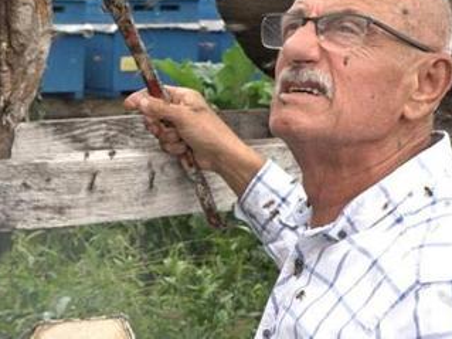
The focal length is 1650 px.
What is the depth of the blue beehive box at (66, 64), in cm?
925.0
